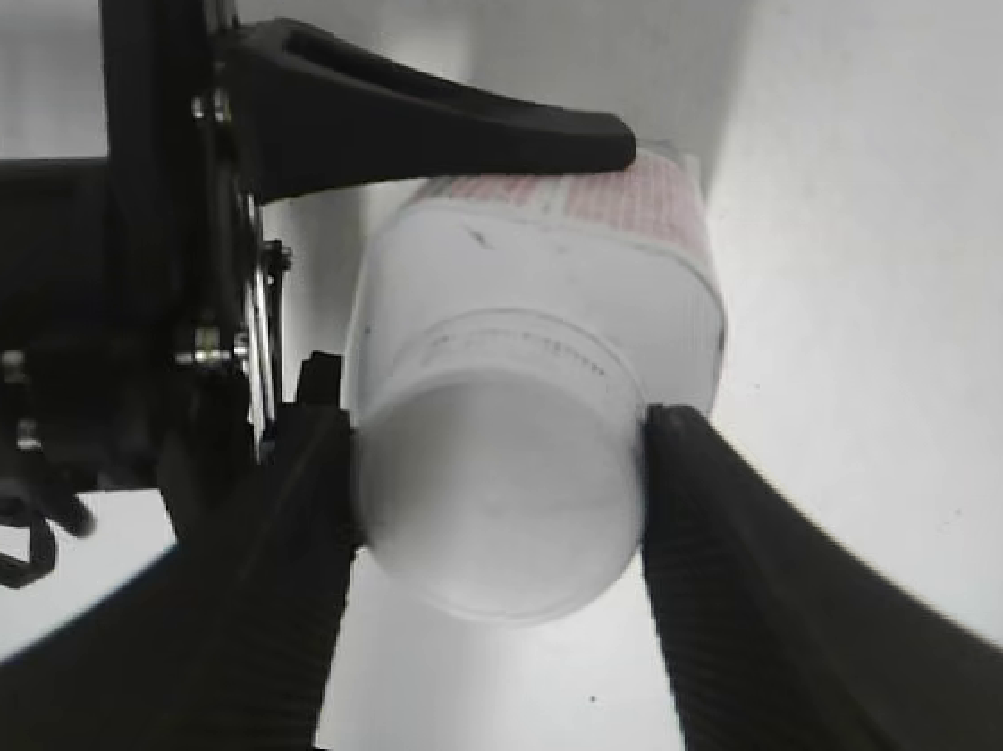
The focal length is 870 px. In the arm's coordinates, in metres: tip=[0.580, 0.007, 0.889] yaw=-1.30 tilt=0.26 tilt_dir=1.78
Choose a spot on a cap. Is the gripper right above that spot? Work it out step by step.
Cap: at (496, 510)
Going straight down, the gripper lands at: (501, 473)
Error right in the image ≈ 0.002 m
Error up in the image ≈ 0.005 m, ignoring height (the point only appears below the landing spot because of the viewpoint)
Image right, in the arm's axes = (cos(yaw), sin(yaw)) = (cos(-1.30), sin(-1.30)) = (0.267, -0.964)
Image up, in the arm's axes = (-sin(yaw), cos(yaw)) = (0.964, 0.267)
Move = error right × image right + error up × image up = 0.002 × (0.267, -0.964) + 0.005 × (0.964, 0.267) = (0.005, -0.001) m
Target = tip + move = (0.580, 0.007) + (0.005, -0.001) = (0.585, 0.006) m
Distance to move = √(0.005² + (-0.001)²) = 0.005 m
Lined up (within 0.02 m)? 0.005 < 0.02, so yes
